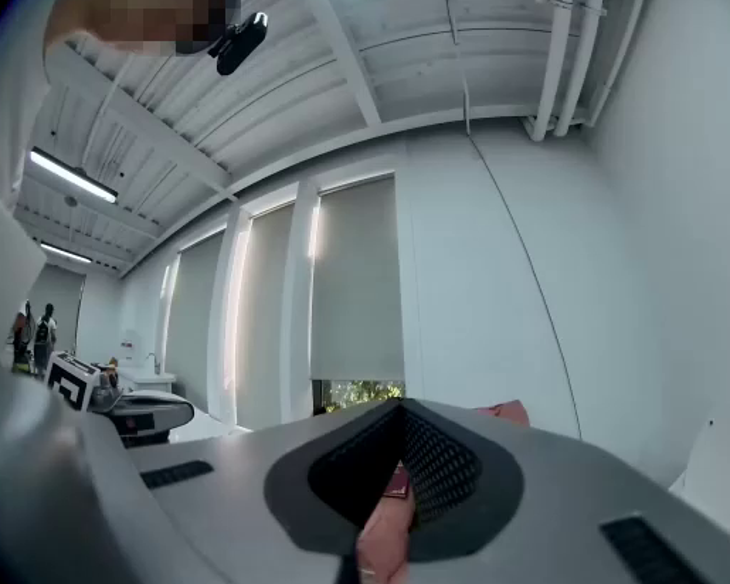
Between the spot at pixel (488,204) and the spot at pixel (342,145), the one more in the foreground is the spot at pixel (488,204).
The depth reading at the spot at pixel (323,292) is 1.66m.
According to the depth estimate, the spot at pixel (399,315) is 1.37m from the camera.
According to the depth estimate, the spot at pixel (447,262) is 1.13m from the camera.
